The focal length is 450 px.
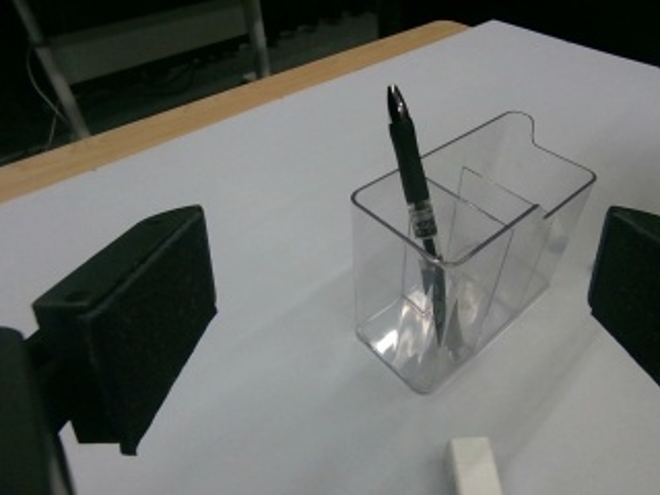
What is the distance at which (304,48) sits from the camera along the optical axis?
2.305 m

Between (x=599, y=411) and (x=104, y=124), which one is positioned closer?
(x=599, y=411)

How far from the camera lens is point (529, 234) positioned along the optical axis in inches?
7.78

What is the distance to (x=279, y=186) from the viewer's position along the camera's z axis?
37.7 centimetres

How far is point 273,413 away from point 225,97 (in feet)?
1.358

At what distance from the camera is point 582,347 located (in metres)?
0.250

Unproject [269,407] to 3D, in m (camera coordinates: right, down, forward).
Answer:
(-0.031, 0.084, 0.238)

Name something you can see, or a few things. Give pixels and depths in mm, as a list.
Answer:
- black pen (413, 194): 179 mm

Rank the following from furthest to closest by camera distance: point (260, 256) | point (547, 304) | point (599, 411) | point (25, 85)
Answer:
point (25, 85), point (260, 256), point (547, 304), point (599, 411)

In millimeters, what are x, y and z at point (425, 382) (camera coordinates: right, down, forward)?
(50, 70, 226)

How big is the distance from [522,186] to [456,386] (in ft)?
0.409

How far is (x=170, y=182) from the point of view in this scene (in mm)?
389

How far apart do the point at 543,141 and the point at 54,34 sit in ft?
5.269

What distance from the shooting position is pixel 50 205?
37.5 centimetres

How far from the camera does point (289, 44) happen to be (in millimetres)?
2337

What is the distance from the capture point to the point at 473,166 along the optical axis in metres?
0.249

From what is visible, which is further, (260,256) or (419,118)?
(419,118)

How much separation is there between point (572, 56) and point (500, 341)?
0.463m
